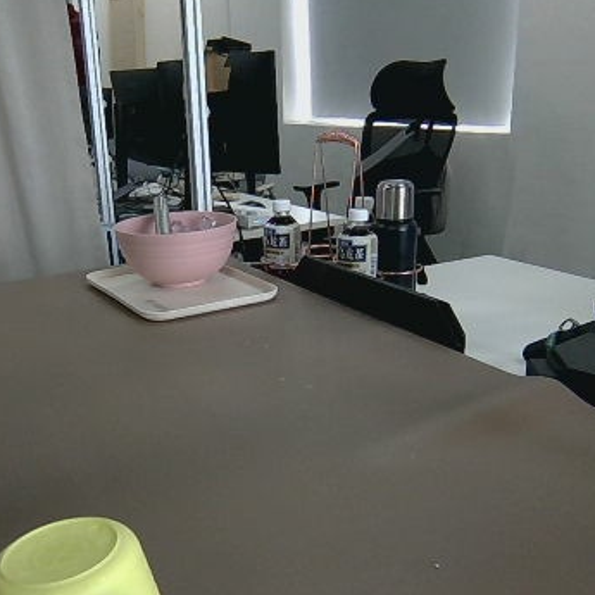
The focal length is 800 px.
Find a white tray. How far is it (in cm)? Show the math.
Position in the image: (231, 288)
Opposite edges: (107, 293), (275, 293)
Size in the image = 275 - 107 = 168 px
Real size ≈ 26.1 cm
Distance from the camera = focal length · real size / size in the image = 800 · 26.1 / 168 = 124.3 cm
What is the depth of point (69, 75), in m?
1.897
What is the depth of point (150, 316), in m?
1.109
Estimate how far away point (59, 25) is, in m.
1.860
